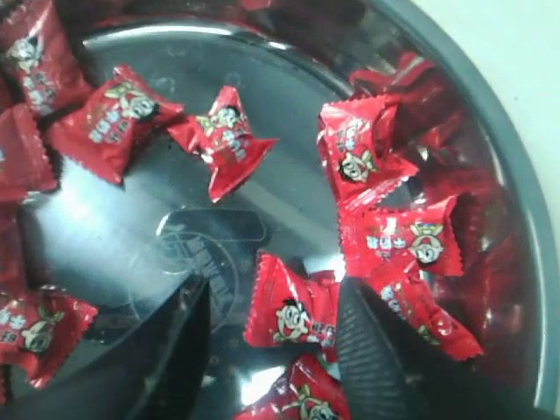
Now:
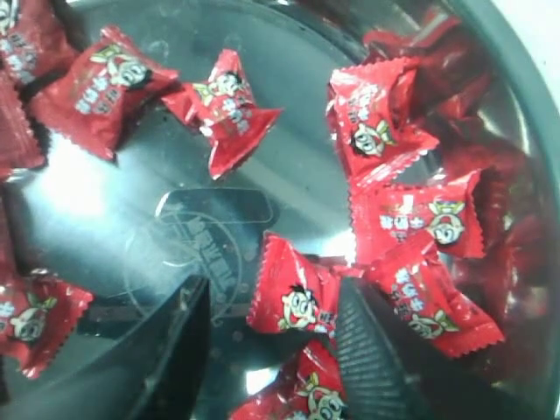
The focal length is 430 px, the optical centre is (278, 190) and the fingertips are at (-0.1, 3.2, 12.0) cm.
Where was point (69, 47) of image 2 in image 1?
[85, 84]
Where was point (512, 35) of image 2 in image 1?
[478, 76]
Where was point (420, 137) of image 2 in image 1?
[401, 165]
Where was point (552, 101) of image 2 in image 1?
[518, 134]
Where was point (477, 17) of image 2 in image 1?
[447, 60]
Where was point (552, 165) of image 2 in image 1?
[520, 193]
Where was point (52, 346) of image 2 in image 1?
[59, 357]
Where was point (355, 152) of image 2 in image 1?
[343, 178]
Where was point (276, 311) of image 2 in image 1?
[270, 326]
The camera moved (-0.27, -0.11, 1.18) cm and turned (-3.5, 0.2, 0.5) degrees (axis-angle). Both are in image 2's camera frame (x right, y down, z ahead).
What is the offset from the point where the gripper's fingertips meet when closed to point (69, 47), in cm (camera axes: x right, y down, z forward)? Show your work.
Same point in image 1: (85, 84)
Lens distortion: small, but the parallax is too slight for a reliable depth
Depth by eye ≈ 13.3 cm
Right of the camera = (x - centre x) * depth / focal length = (69 - 278) * 13.3 / 430 = -6.5 cm
Down from the camera = (y - centre y) * depth / focal length = (47 - 190) * 13.3 / 430 = -4.4 cm
From the fingertips = (right, down, depth) - fingertips = (-6.5, -4.4, 13.3) - (-0.1, 3.2, 12.0) = (-6.4, -7.6, 1.3) cm
Between the fingers? no
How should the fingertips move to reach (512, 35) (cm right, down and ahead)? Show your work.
Same point in image 1: (478, 76)
Lens distortion: small
With the camera's turn undone = (478, 76) rotated by (3.5, -0.2, -0.5) degrees = (479, 46)
Parallax in x = 479 - 512 = -33 px
Pixels from centre = 479 - 278 = 201 px
Depth = (focal length * move right - pixels from centre * move ahead) / parallax = (430 * (-0.27) - 201 * 1.18) / (-33) = (-116.1 - 237.18) / (-33) = -353.28 / (-33) = 10.7 cm
Right of the camera = (x - centre x) * depth / focal length = (512 - 278) * 10.7 / 430 = 5.8 cm
Down from the camera = (y - centre y) * depth / focal length = (35 - 190) * 10.7 / 430 = -3.9 cm
From the fingertips = (right, down, depth) - fingertips = (5.8, -3.9, 10.7) - (-0.1, 3.2, 12.0) = (5.9, -7.1, -1.3) cm
Between the fingers? no
